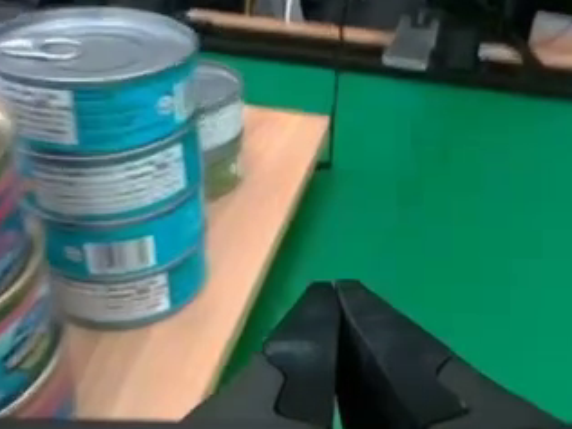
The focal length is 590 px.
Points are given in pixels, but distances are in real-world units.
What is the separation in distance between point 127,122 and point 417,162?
33.7 cm

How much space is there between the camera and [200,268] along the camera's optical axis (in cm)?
30.1

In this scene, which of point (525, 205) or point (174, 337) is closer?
point (174, 337)

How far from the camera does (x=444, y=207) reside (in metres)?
0.464

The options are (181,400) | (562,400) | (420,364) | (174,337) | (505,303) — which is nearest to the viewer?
(420,364)

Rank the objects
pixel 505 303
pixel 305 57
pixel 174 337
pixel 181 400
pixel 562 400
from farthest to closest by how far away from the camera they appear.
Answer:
pixel 305 57
pixel 505 303
pixel 562 400
pixel 174 337
pixel 181 400

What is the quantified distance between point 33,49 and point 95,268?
3.89 inches

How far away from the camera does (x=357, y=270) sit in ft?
1.305

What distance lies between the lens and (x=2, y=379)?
194 millimetres

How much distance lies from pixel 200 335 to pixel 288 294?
0.105 meters

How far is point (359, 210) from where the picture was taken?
0.454 meters

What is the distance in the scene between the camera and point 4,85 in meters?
0.229

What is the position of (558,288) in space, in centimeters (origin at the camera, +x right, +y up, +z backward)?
(18.1, -4.9, -39.0)

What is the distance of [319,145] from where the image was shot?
0.427 m

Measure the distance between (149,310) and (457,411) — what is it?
0.239 m

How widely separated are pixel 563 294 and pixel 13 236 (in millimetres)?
337

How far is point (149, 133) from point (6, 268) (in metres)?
0.081

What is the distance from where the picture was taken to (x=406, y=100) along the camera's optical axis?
62.8cm

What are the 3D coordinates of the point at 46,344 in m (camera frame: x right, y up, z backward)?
(-0.088, -0.048, -0.214)

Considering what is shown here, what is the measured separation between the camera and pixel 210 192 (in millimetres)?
358

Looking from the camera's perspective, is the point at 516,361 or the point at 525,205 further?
the point at 525,205

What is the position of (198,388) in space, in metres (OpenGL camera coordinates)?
(-0.038, -0.075, -0.255)

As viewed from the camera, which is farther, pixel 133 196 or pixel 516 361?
pixel 516 361
